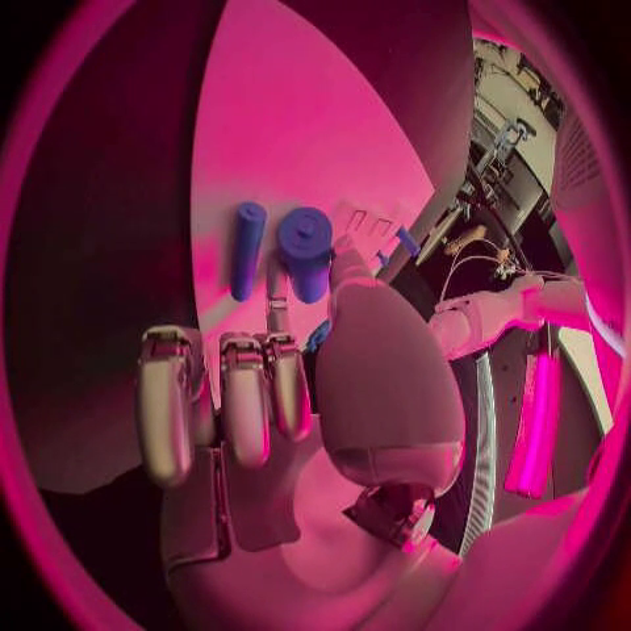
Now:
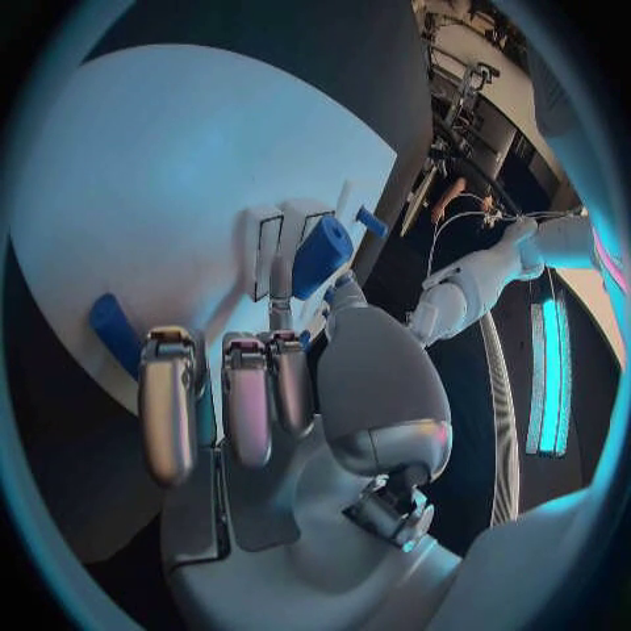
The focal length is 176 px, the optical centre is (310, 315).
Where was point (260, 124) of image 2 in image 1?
[371, 143]
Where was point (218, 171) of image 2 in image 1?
[342, 162]
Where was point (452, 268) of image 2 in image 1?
[463, 300]
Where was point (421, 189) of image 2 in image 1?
[442, 226]
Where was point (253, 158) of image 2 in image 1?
[360, 163]
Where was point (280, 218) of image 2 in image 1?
[364, 212]
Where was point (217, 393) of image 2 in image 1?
hidden
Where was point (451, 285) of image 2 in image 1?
[459, 313]
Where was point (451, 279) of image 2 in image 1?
[460, 308]
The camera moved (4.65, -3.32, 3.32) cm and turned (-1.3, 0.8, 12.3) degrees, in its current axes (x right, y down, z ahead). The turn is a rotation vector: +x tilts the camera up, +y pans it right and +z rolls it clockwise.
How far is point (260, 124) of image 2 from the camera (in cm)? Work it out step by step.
Match in image 1: (371, 143)
Lens distortion: too large to triangulate
Depth by eye ≈ 6.9 cm
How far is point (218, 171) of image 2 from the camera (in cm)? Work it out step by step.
Match in image 1: (342, 162)
Lens distortion: too large to triangulate
Depth by eye ≈ 6.8 cm
